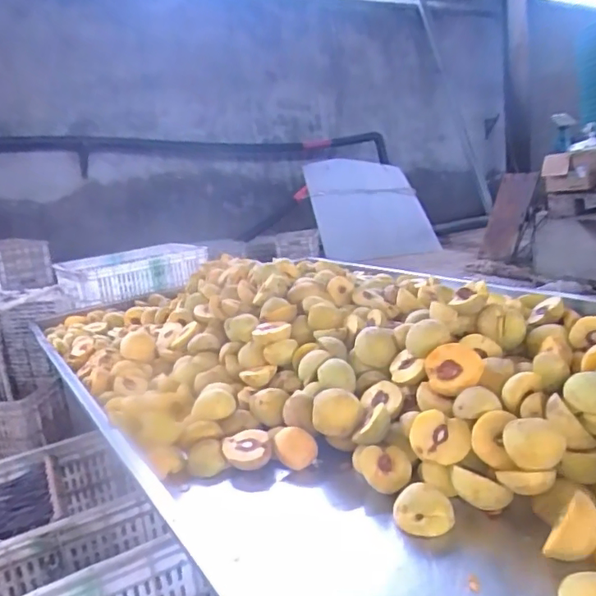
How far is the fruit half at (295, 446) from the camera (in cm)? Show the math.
Edges: (274, 448), (318, 448)
Actual size: about 6.4 cm
Apparent size = 318 - 274 = 44 px
Focal length: about 550 px
Depth = focal length * actual size / apparent size = 550 * 6.4 / 44 = 80.0 cm
